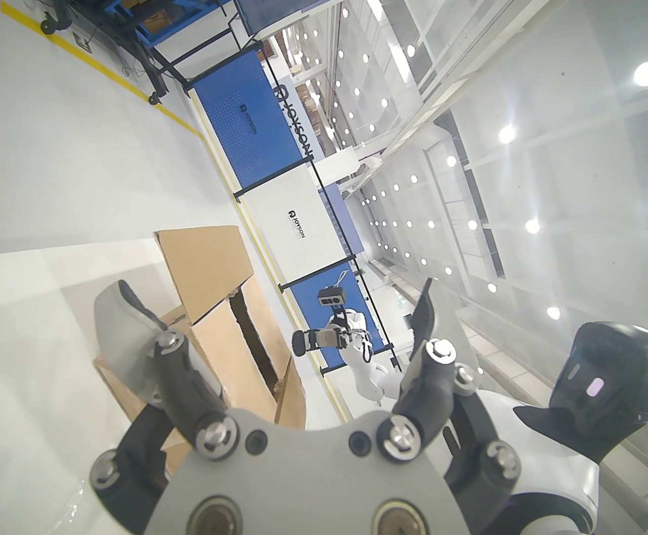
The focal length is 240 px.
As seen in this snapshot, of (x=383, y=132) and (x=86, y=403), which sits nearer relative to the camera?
(x=86, y=403)

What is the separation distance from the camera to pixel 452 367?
0.074 meters

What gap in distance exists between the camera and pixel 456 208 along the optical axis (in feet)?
17.372

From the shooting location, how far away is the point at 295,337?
55.6 cm

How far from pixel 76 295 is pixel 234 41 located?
3.559 metres

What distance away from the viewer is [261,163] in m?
3.143

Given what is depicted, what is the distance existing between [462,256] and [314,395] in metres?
4.827

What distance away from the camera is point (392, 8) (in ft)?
13.454

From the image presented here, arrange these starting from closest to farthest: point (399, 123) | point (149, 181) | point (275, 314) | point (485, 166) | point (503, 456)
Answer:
point (503, 456)
point (149, 181)
point (275, 314)
point (485, 166)
point (399, 123)

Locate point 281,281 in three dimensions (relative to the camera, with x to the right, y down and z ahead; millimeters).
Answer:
(-402, 136, 3487)

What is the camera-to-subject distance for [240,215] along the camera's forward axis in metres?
3.230

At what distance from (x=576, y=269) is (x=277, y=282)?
4621mm

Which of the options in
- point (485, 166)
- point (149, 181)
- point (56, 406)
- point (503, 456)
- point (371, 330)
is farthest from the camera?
point (485, 166)

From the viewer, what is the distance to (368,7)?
4398mm

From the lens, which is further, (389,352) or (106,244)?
(389,352)

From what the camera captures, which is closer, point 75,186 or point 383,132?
point 75,186

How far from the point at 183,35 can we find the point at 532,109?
4.638 meters

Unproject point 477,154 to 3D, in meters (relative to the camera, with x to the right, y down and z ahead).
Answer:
(3.147, -2.201, 4.404)

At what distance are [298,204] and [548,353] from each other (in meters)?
5.423

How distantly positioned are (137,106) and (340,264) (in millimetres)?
2633

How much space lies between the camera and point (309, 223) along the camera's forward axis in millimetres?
3228

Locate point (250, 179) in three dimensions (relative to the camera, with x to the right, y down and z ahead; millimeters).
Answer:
(-793, -1229, 3215)

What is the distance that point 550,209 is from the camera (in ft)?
11.654
